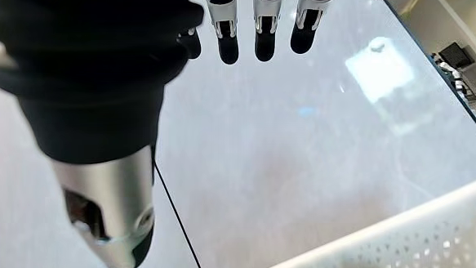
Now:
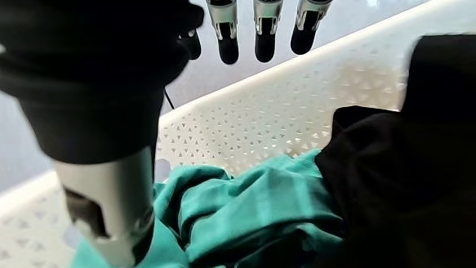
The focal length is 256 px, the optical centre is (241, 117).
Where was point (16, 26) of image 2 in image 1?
on the gripper
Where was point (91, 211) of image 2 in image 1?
on the gripper
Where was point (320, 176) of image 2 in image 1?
out of view
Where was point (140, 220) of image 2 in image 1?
on the gripper
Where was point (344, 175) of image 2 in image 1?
out of view
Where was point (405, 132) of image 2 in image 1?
out of view
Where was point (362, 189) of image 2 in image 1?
out of view
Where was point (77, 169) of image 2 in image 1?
on the gripper
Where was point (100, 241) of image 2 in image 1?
on the gripper
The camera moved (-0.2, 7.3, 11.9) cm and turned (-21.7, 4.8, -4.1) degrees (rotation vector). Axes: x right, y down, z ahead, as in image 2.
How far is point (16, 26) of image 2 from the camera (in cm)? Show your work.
Same point in image 1: it moves with the camera, so can't triangulate
Estimated depth ≈ 4.4 cm
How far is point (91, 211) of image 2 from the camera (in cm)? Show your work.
Same point in image 1: it moves with the camera, so can't triangulate
Estimated depth ≈ 6.4 cm
